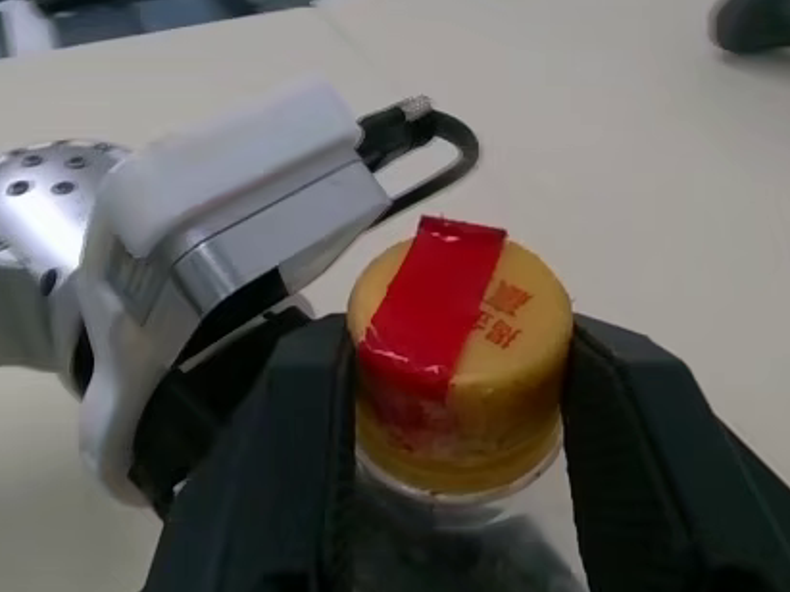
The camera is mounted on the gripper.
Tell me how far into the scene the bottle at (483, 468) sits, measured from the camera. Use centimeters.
9.3 cm
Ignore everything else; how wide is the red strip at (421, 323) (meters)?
0.012 m
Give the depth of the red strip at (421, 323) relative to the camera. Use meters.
0.090 m
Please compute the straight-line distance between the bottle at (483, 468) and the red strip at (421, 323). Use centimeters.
2.0 cm
